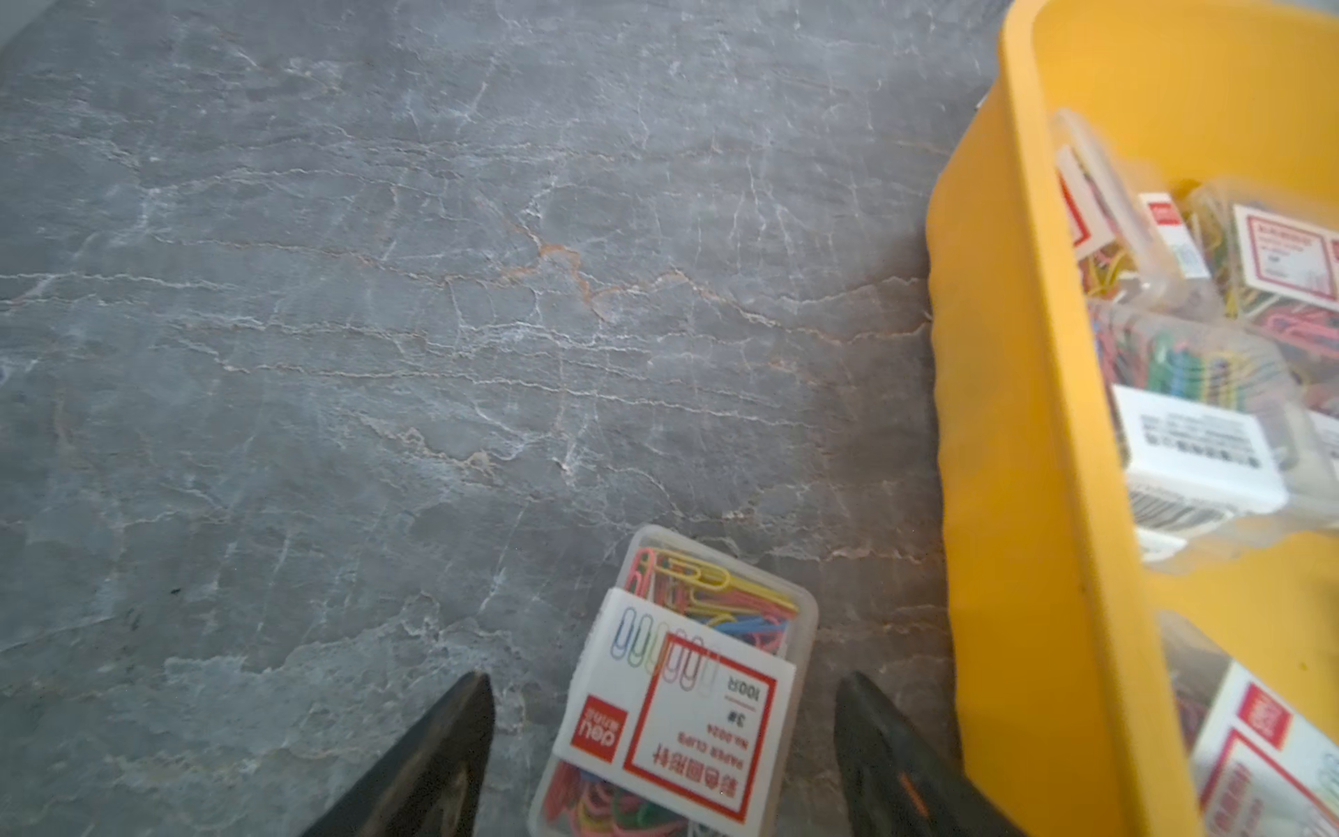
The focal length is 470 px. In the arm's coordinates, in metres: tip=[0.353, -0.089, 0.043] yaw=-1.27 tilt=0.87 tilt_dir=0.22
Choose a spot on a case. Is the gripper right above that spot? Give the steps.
Case: at (678, 695)
Where the gripper would land: (659, 681)
Error right in the image ≈ 0.004 m
Error up in the image ≈ -0.002 m
Image right, in the arm's axes = (cos(yaw), sin(yaw)) = (cos(-1.27), sin(-1.27)) = (0.296, -0.955)
Image up, in the arm's axes = (-sin(yaw), cos(yaw)) = (0.955, 0.296)
Move = error right · image right + error up · image up = 0.004 · (0.296, -0.955) + (-0.002) · (0.955, 0.296) = (-0.001, -0.004) m
New position = tip + move = (0.353, -0.089) + (-0.001, -0.004) = (0.352, -0.093) m
Length of the move = √((-0.001)² + (-0.004)²) = 0.004 m
Lined up (within 0.02 m)? 0.004 < 0.02, so yes
